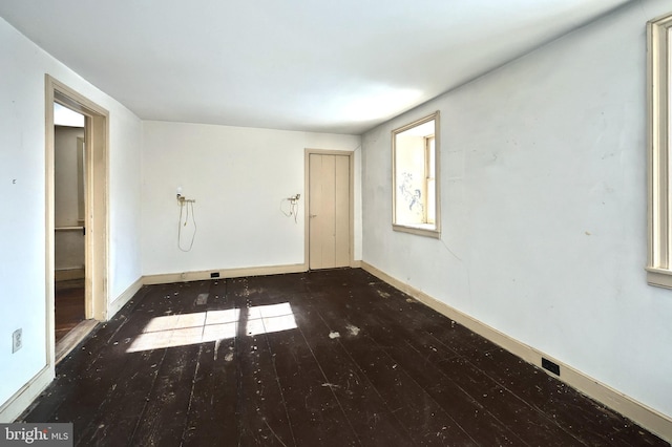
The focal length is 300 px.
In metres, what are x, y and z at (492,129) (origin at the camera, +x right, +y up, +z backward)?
(1.38, 0.83, -2.62)

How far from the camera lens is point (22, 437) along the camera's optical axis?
1.59 m

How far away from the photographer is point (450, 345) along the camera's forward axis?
257 cm

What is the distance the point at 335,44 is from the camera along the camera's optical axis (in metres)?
2.13

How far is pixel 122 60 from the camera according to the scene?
2379 millimetres

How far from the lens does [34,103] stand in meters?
2.00

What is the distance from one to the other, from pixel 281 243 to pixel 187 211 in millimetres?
1509

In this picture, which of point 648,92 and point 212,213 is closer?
point 648,92

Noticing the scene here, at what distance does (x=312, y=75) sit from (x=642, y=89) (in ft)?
7.34

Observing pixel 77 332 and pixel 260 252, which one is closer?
pixel 77 332

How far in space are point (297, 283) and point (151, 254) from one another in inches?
85.4

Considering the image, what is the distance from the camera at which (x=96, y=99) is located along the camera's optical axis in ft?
9.66

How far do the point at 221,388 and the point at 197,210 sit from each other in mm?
3114

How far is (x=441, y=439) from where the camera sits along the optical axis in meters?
1.58

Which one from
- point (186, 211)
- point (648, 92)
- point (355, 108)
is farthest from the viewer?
point (186, 211)

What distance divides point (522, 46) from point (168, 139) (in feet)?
14.3

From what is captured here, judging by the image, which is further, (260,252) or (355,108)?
(260,252)

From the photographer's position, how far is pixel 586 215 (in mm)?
1945

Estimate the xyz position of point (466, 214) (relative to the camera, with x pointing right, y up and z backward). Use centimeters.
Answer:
(129, 9, -293)

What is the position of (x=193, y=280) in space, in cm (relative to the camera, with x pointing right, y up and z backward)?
(-215, -87, -451)

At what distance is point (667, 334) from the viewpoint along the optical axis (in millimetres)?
1595

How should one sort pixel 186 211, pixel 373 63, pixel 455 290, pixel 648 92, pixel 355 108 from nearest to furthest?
pixel 648 92
pixel 373 63
pixel 455 290
pixel 355 108
pixel 186 211

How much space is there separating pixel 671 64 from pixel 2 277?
151 inches
